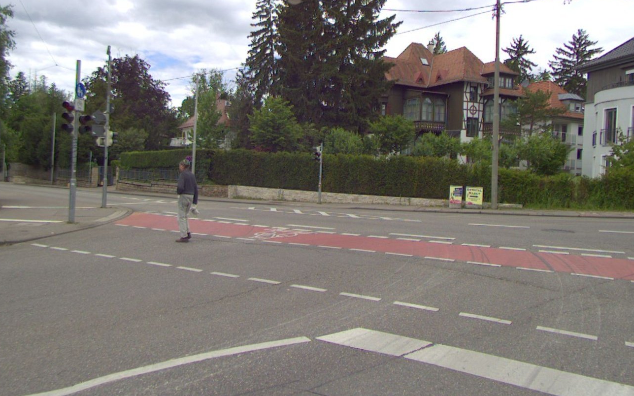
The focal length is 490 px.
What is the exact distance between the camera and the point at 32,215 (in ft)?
42.3

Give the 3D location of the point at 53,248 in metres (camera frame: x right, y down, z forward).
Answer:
(-4.91, 0.91, 8.69)

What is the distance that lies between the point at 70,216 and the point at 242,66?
49.5 metres

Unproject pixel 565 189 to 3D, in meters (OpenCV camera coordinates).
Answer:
(12.32, -0.46, 25.49)

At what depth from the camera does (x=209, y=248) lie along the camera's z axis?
872 cm

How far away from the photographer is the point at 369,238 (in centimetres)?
1041

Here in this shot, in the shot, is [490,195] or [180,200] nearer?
[180,200]

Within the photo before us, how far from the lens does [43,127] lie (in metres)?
58.7

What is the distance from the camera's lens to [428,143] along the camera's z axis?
1540 inches

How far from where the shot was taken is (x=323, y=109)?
1640 inches

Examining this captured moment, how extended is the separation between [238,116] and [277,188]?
98.4 feet

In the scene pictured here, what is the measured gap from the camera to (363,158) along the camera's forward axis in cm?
2887

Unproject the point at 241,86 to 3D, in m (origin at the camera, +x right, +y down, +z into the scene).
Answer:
(-10.60, -15.04, 66.52)

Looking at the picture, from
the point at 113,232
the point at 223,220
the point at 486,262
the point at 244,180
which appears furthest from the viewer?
the point at 244,180

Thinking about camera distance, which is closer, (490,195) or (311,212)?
(311,212)

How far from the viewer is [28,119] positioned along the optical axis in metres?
62.1

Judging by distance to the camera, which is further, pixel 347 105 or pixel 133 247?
pixel 347 105

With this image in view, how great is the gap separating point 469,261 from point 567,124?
194 feet

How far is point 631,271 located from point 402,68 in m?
51.2

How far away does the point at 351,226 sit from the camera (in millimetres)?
12386

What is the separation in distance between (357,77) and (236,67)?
77.0 ft

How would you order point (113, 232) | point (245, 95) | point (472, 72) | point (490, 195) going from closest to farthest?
1. point (113, 232)
2. point (490, 195)
3. point (472, 72)
4. point (245, 95)

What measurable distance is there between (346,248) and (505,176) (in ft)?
64.2
